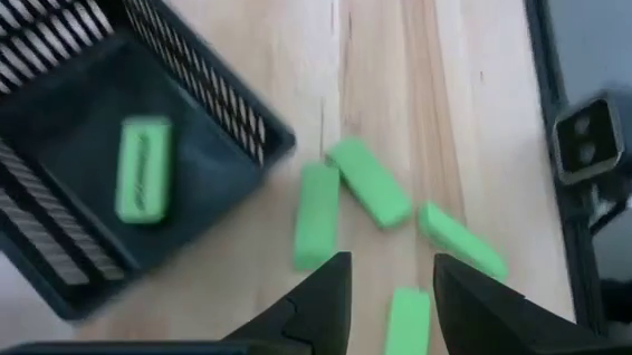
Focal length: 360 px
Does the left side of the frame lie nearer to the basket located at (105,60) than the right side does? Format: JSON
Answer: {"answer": "yes"}
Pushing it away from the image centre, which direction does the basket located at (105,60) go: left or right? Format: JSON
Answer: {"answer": "left"}
